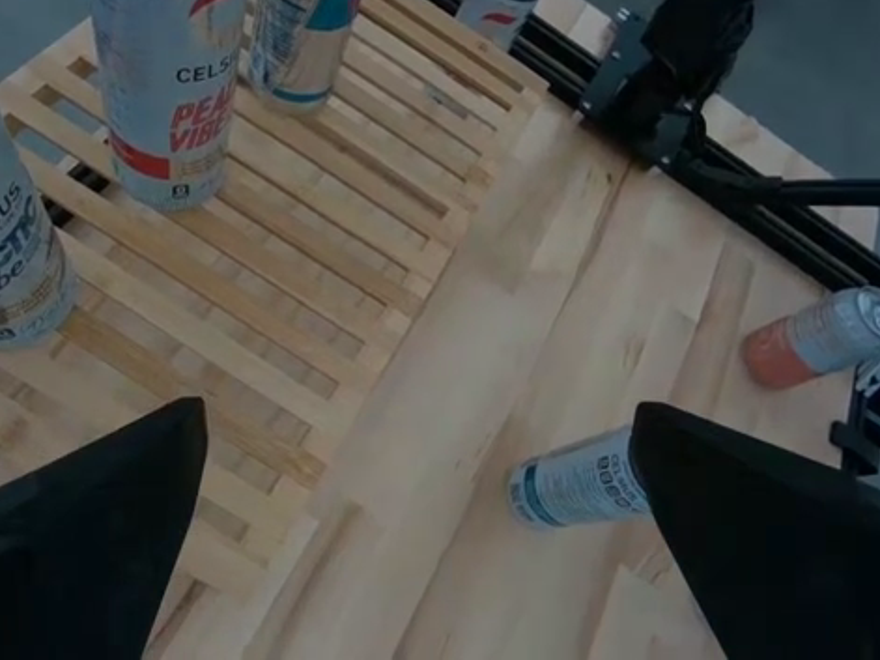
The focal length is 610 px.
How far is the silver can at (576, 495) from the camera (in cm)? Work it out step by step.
Physical size ~ 5.2 cm
Edges: (566, 447), (583, 522)
Size in pixels = sqrt((583 - 566)**2 + (522 - 447)**2) = 77 px
Distance from the camera = focal length * physical size / size in pixels = 610 * 5.2 / 77 = 41.2 cm
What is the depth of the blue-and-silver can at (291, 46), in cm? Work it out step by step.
Physical size ~ 4.8 cm
Edges: (254, 42), (343, 52)
Size in pixels = sqrt((343 - 254)**2 + (52 - 42)**2) = 90 px
Distance from the camera = focal length * physical size / size in pixels = 610 * 4.8 / 90 = 32.5 cm
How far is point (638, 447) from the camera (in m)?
0.109
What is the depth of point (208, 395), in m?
0.292
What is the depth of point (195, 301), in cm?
31.4
